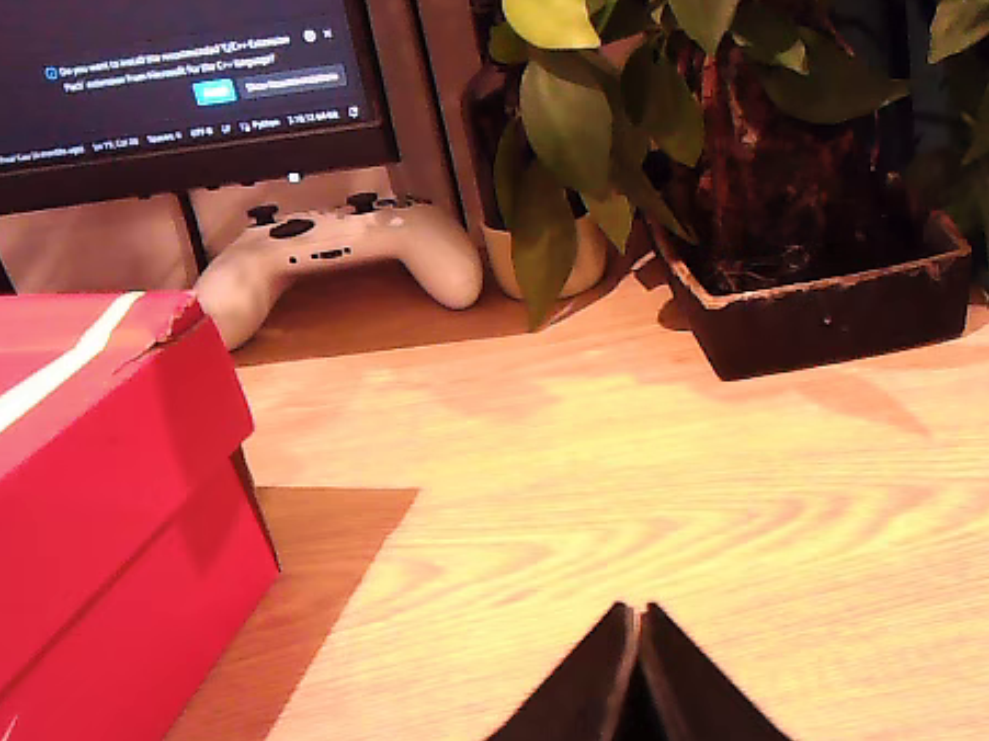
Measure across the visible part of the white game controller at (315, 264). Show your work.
Actual span ~ 14.7 cm
Edge pixels: (195, 286), (467, 238)
Apparent span = sqrt((467 - 195)**2 + (286 - 238)**2) = 276 px
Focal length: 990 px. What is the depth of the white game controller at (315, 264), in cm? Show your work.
Depth = focal length * actual span / apparent span = 990 * 14.7 / 276 = 52.7 cm
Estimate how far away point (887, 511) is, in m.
0.353
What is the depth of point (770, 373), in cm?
44.5
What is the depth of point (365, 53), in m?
0.400
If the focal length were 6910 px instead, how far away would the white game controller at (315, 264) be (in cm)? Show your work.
Depth = focal length * actual span / apparent span = 6910 * 14.7 / 276 = 368.0 cm
